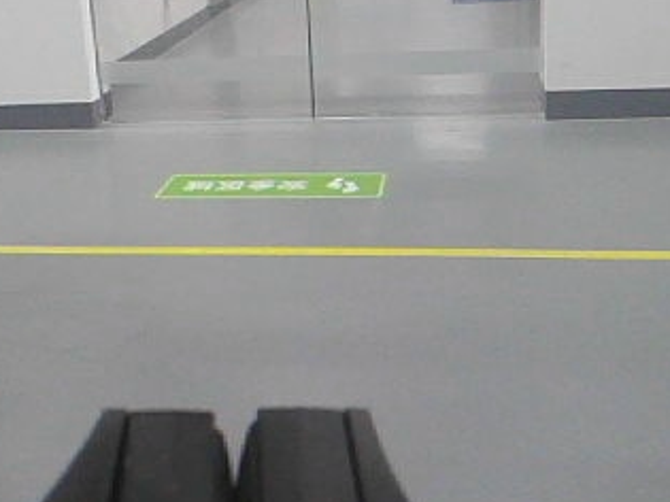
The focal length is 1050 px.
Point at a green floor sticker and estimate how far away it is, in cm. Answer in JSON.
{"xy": [237, 183], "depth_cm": 342.3}
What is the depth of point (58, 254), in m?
2.909
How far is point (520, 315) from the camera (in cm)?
232.5
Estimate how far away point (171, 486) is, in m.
0.103
